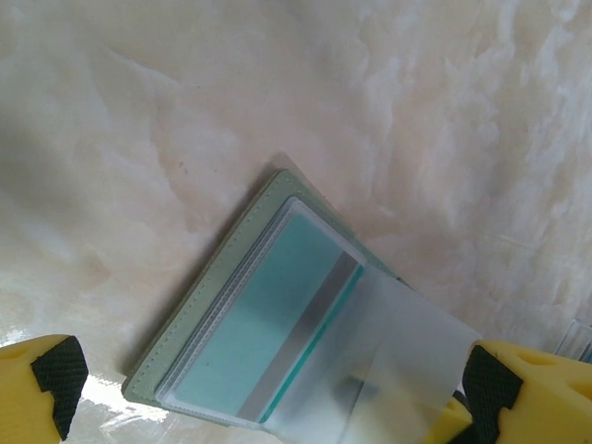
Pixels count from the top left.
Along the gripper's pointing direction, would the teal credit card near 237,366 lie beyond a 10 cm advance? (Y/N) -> N
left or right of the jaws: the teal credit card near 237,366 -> To grasp the teal credit card near 237,366, the jaws have to slide left.
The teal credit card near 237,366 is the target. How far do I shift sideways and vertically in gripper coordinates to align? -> The alignment correction needed for the teal credit card near 237,366 in the end effector's frame is 1.4 cm to the left and 5.3 cm down.
